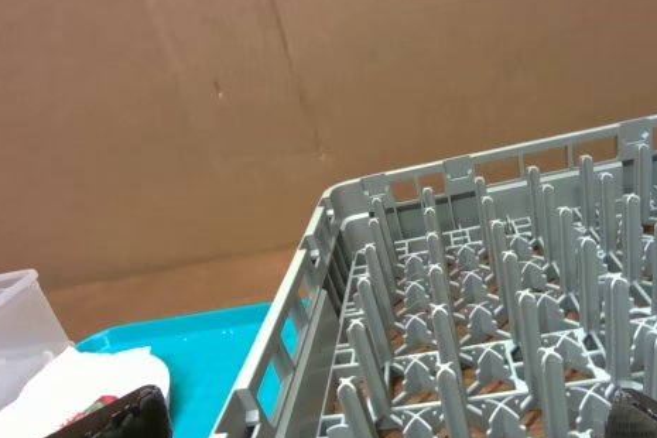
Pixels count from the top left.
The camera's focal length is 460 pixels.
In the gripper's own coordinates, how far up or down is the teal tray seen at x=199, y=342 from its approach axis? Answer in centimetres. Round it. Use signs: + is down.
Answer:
22
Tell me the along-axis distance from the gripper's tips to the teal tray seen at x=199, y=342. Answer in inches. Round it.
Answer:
13
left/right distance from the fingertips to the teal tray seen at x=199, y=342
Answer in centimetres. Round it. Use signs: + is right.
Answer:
-20
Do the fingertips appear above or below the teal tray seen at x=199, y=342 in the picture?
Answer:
below
